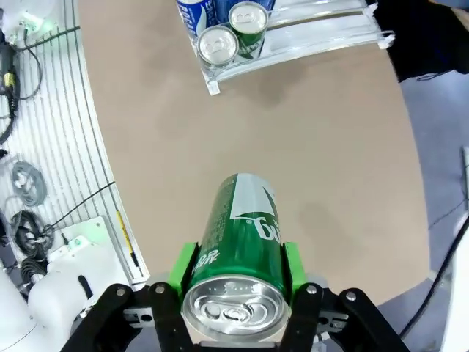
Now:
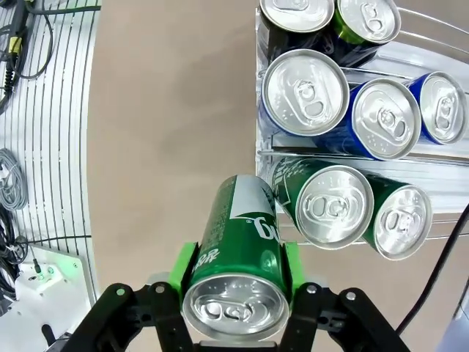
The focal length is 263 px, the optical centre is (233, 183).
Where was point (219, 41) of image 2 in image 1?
[155, 10]
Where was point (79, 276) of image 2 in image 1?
[104, 236]
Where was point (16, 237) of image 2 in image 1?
[42, 230]
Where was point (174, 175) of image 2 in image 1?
[152, 87]
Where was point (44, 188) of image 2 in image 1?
[59, 174]
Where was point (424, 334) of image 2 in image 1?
[394, 152]
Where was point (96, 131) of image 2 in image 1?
[96, 85]
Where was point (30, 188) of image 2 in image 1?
[47, 181]
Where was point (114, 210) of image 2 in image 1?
[119, 128]
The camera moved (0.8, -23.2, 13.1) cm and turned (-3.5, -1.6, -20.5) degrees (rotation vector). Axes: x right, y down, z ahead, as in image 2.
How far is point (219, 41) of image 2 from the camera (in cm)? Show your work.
Same point in image 1: (155, 10)
Lens distortion: too large to triangulate
Depth by eye ≈ 27.3 cm
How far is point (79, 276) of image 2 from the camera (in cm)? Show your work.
Same point in image 1: (104, 236)
Lens distortion: too large to triangulate
Depth by eye ≈ 48.2 cm
